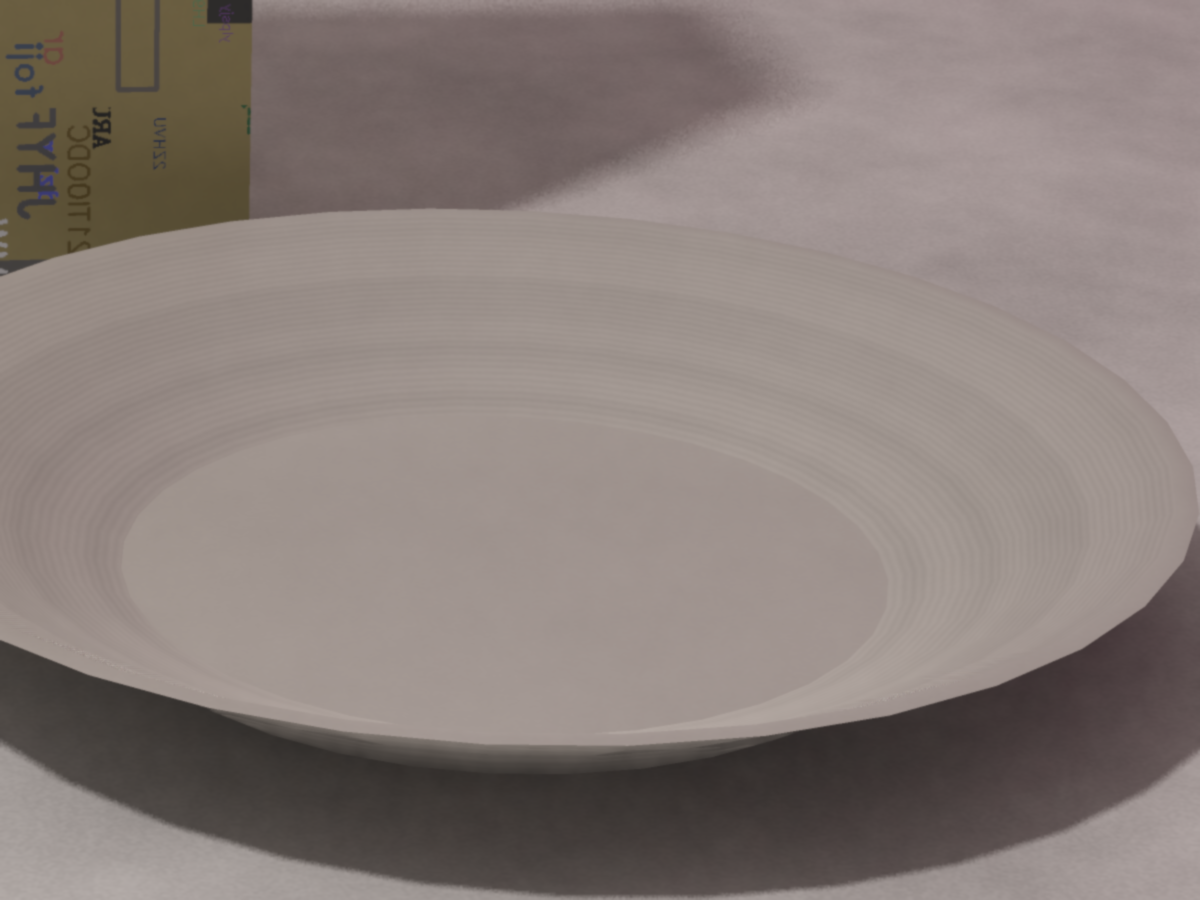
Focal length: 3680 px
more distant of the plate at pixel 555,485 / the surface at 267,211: The surface at 267,211
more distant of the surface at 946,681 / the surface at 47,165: The surface at 47,165
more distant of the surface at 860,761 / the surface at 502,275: The surface at 502,275
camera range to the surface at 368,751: 0.462 m
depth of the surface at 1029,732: 0.486 m
